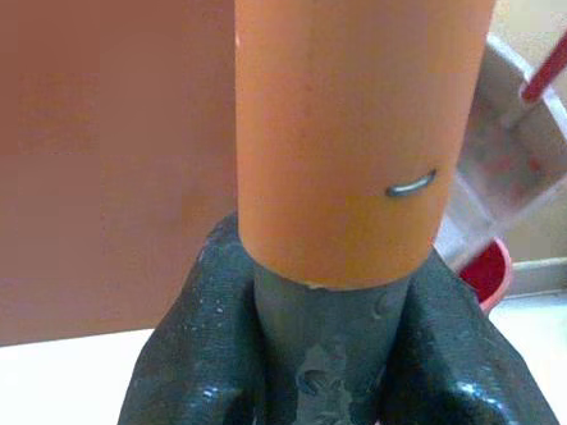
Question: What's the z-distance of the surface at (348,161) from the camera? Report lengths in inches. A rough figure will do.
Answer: ~2 in

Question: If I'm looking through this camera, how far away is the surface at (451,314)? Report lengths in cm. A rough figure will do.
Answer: ~7 cm

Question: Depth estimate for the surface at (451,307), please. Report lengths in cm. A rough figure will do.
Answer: ~7 cm

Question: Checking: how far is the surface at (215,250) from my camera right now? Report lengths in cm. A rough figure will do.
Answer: ~8 cm

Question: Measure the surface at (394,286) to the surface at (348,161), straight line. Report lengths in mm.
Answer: ~17 mm

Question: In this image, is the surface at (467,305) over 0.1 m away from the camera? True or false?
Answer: false

